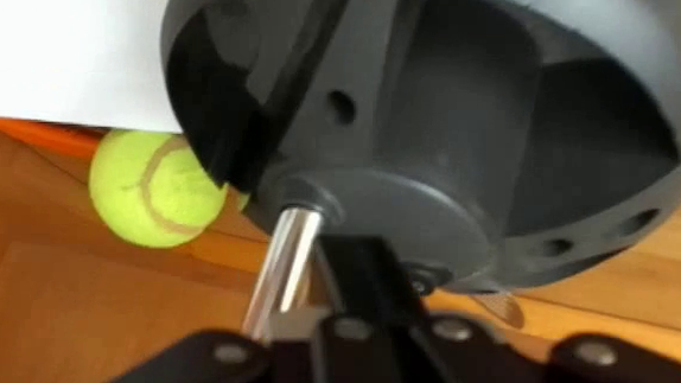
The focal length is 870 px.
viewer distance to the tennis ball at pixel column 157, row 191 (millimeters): 371
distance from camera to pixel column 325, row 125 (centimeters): 22.5
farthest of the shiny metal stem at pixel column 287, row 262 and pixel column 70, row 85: pixel column 70, row 85
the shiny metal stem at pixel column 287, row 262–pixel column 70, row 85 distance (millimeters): 177
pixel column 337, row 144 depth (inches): 9.0
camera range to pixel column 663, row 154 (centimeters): 24.3
